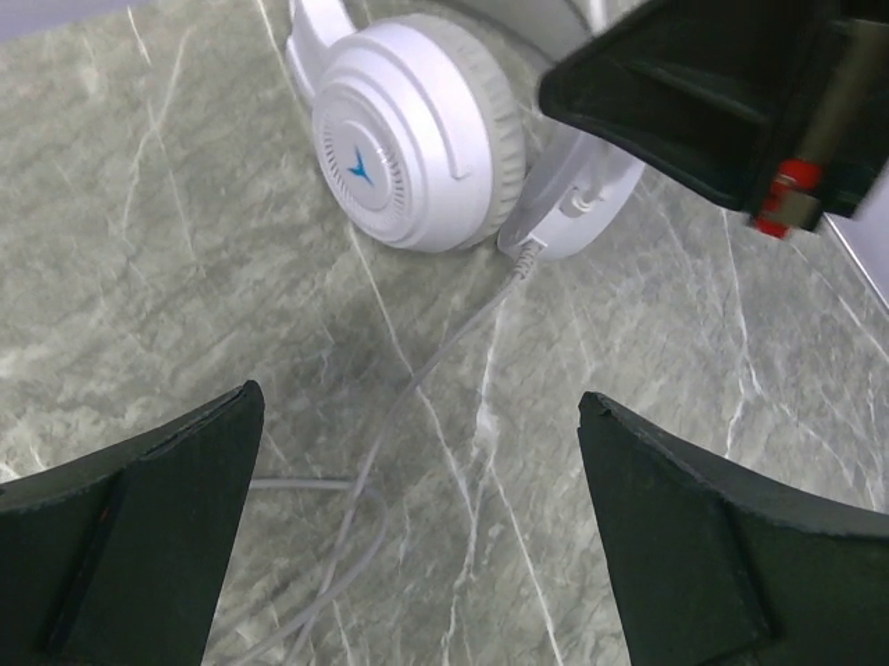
Am I, at my fingertips, closer than 5 centimetres to the headset at pixel [418, 132]? Yes or no?
=> no
